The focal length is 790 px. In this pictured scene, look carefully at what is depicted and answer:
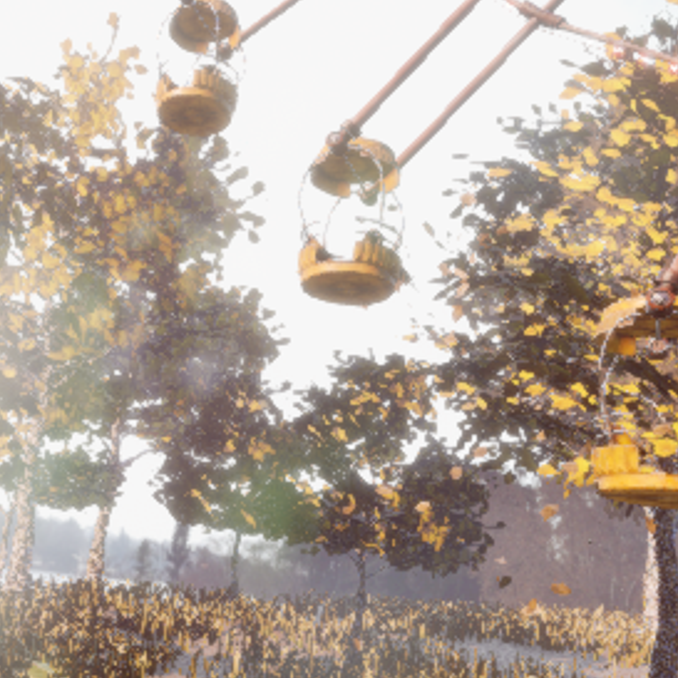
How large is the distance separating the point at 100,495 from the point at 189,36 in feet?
108

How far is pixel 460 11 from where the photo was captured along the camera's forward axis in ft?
45.5

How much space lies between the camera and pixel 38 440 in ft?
136

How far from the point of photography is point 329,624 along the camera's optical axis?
36.1m

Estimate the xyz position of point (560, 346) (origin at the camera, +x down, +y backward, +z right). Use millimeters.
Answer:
(74, -20938, 4991)

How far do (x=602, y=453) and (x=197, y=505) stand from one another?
31081 millimetres

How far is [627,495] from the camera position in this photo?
39.1 ft

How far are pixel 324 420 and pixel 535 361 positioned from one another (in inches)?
475

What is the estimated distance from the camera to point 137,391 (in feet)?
143

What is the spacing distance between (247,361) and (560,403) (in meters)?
29.9

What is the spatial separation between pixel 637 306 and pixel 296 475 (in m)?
34.2

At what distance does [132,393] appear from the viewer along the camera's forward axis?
4366 cm

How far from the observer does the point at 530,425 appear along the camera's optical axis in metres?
22.8

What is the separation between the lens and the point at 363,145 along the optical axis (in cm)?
1413

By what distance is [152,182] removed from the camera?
4088cm

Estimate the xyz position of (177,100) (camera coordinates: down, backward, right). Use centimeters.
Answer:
(-495, -1576, -341)

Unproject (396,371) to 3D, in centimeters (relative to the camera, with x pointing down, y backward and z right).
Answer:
(85, -2430, 135)

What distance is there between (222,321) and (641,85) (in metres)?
24.5
